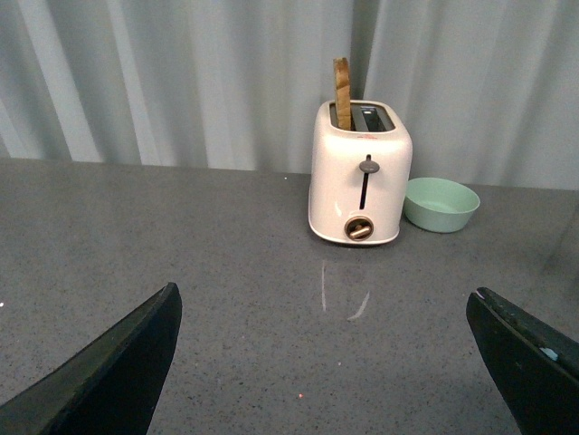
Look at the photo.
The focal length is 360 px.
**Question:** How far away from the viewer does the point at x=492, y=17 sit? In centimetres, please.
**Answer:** 57.2 centimetres

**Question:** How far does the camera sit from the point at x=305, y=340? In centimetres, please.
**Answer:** 38.6 centimetres

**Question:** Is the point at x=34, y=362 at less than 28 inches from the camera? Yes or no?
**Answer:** yes

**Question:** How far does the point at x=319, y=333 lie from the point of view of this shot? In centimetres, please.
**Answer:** 39.5 centimetres

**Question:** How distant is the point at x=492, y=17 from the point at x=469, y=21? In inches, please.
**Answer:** 1.3 inches

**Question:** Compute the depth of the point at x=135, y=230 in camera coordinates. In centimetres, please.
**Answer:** 56.3 centimetres

